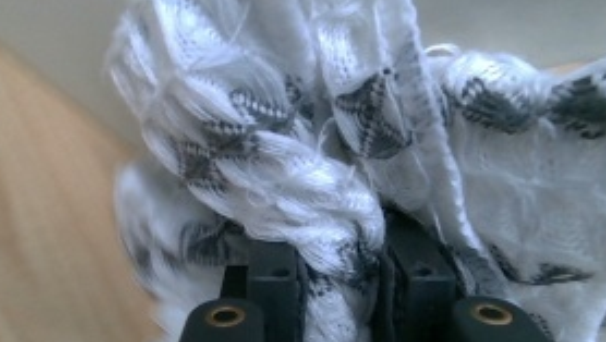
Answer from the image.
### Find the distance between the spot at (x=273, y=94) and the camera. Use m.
About 0.077 metres.

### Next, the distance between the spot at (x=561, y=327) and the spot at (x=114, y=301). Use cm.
About 9.0 centimetres.

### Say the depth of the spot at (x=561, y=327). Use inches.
About 3.2 inches.

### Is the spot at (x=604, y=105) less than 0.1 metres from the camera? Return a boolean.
True

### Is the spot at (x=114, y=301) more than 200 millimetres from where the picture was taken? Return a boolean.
False

